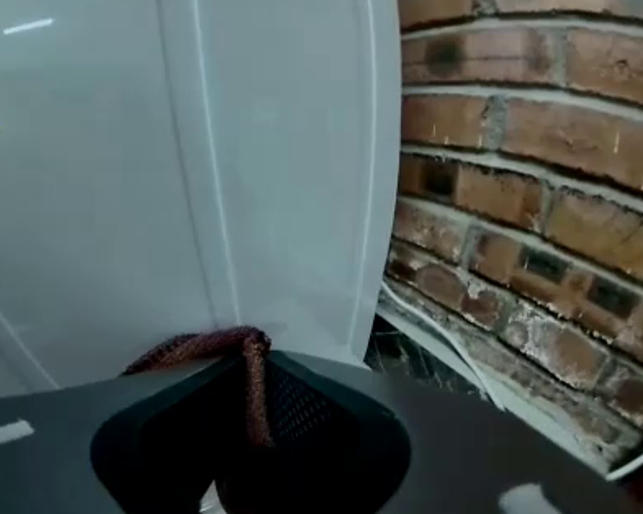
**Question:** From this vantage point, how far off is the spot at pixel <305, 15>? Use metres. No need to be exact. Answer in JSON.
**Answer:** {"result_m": 0.07}

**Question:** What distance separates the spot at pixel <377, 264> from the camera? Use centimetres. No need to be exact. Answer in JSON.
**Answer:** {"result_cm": 17}

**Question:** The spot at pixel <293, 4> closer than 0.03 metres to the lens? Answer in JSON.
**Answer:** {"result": false}

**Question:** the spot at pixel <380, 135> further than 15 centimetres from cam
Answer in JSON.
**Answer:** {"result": false}

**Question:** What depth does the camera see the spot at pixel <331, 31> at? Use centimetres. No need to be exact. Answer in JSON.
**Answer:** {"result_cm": 8}

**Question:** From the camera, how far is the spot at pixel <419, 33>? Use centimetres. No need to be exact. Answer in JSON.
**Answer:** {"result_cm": 20}

